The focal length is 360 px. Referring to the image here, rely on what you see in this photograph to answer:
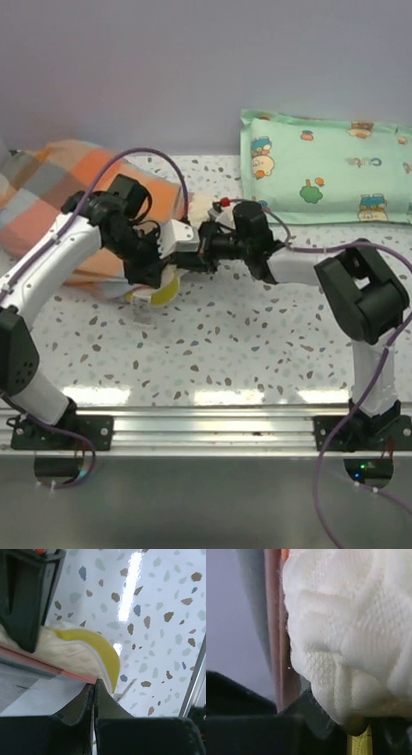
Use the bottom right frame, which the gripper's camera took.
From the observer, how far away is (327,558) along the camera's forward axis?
0.277ft

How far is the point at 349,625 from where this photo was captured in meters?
0.077

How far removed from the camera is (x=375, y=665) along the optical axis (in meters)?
0.076

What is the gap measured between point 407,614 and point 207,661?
75.8cm

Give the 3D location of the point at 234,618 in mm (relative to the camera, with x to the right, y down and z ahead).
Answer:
(-144, -68, 735)

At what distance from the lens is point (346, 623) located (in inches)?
3.04

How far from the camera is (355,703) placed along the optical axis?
82 millimetres

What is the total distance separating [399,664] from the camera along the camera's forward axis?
74 mm

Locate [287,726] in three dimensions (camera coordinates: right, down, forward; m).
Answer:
(-0.002, 0.008, 0.039)

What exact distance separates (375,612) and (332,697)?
2.3cm

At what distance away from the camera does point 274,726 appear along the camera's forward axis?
3.7 cm

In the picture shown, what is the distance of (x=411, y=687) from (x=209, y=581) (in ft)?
2.111

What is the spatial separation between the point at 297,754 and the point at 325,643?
0.140ft

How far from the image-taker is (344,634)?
0.254 feet

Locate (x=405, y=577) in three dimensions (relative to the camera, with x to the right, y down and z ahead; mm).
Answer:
(19, -15, 70)

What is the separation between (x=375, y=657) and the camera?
7.6 centimetres
